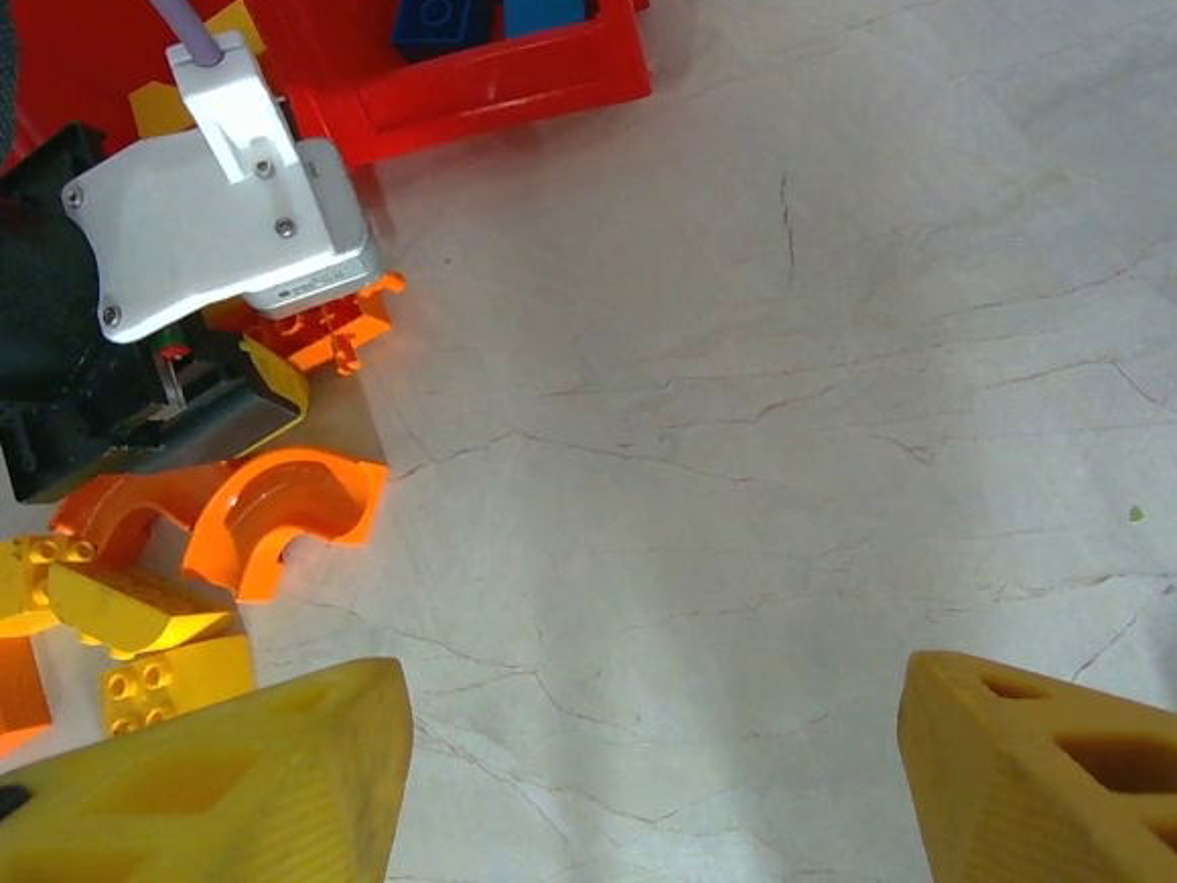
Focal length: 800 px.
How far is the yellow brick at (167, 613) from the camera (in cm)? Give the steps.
Real size ≈ 6.6 cm
Edge pixels: (51, 603), (233, 620)
Size in the image = √((233 - 51)² + (620 - 603)²) = 183 px
Depth = focal length × real size / size in the image = 800 × 6.6 / 183 = 28.9 cm
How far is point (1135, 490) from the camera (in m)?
0.24
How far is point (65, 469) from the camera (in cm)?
23.3
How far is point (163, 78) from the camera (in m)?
0.36
